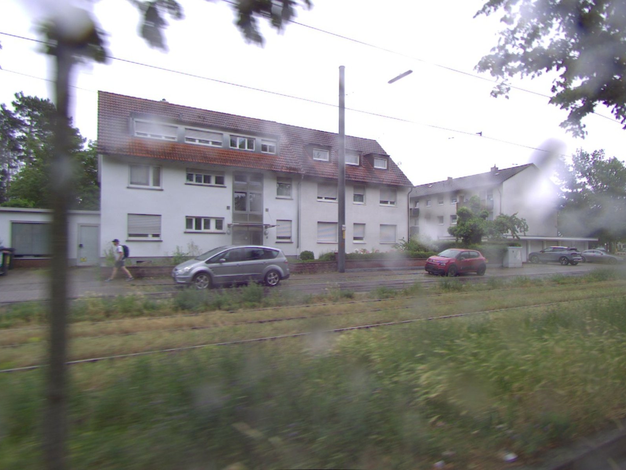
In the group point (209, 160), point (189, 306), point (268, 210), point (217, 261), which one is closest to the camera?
point (189, 306)

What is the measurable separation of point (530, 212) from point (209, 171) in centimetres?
4251

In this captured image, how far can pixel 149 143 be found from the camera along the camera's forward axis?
22614mm

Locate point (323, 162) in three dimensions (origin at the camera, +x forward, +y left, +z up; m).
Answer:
(28.57, -0.78, 5.17)

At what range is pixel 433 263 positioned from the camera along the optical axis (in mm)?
21575

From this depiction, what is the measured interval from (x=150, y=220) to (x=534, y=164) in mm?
47228

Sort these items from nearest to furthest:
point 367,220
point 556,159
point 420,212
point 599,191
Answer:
point 367,220 < point 599,191 < point 556,159 < point 420,212

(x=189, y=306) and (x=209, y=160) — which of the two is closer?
(x=189, y=306)

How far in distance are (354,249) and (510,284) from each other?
38.1 ft

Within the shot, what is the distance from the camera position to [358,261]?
2314cm

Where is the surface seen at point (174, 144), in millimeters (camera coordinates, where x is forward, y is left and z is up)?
(23318, 8268, 5179)

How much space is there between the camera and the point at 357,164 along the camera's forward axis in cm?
3036

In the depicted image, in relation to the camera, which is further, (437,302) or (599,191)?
(599,191)

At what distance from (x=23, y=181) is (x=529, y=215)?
5882 centimetres

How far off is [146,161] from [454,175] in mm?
49232

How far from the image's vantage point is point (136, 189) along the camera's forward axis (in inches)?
866

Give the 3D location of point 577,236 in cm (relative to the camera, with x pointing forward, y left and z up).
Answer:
(4222, -2955, -14)

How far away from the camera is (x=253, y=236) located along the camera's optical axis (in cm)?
2700

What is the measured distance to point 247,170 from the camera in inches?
987

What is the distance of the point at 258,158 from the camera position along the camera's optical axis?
2549cm

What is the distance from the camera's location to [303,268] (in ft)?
69.9

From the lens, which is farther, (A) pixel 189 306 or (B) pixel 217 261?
(B) pixel 217 261

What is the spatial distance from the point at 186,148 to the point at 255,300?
15900 millimetres
